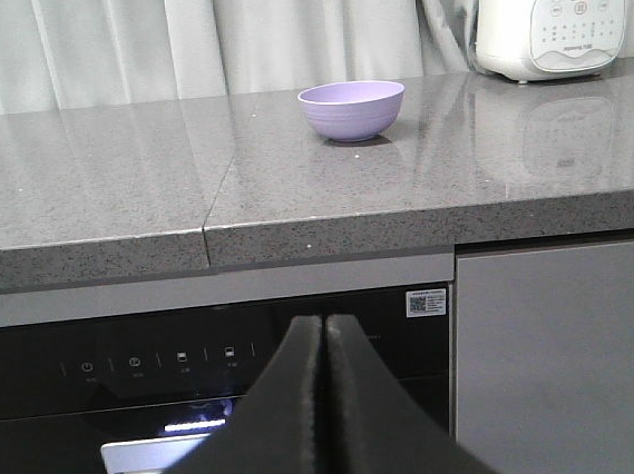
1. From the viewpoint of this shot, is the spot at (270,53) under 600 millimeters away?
no
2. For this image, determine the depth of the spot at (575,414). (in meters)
0.61
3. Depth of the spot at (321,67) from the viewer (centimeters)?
106
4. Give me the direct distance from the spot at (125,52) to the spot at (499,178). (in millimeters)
784
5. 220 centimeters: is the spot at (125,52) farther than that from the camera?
no
